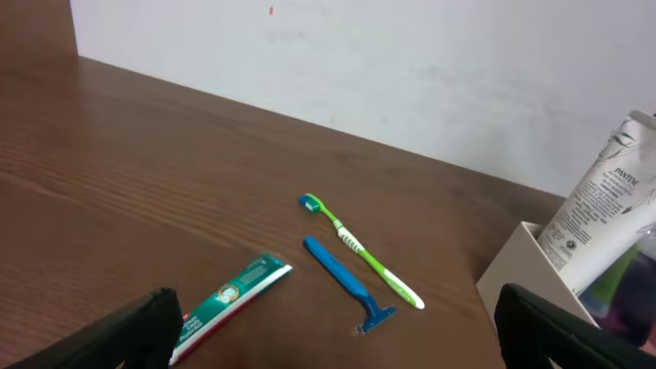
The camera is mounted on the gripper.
[request] Using column numbers that increase to the right, is the column of the teal toothpaste tube at [268, 270] the bigger number compared with the white Pantene tube at [602, 219]?
[A] no [B] yes
[reply] [A] no
[request] If things can only be pushed leftward in the camera's view, which of the long blue handle or the white Pantene tube at [602, 219] should be pushed to widen the gap between them?
[A] the long blue handle [B] the white Pantene tube
[reply] [A] the long blue handle
